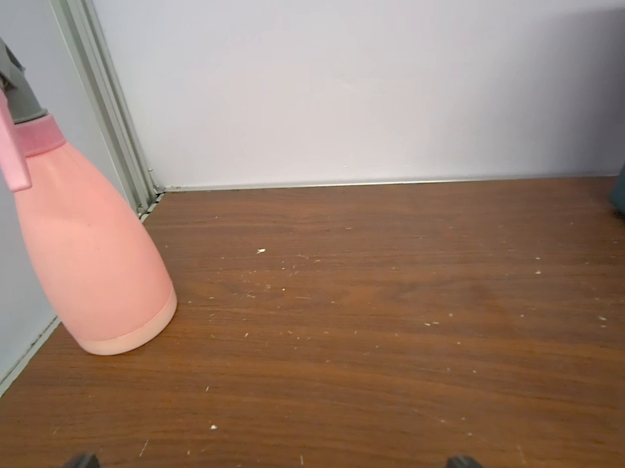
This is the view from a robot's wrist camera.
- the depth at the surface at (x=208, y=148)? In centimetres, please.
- 47.3 centimetres or so.
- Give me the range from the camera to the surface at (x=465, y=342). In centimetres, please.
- The camera is 23.8 centimetres from the surface at (x=465, y=342).
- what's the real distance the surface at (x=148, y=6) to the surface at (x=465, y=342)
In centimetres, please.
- Roughly 46.6 centimetres.
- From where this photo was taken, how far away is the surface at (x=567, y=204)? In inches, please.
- About 15.0 inches from the camera.
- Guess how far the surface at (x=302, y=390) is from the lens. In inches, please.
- It's 8.2 inches away.
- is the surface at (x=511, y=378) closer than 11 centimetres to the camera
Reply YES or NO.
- NO
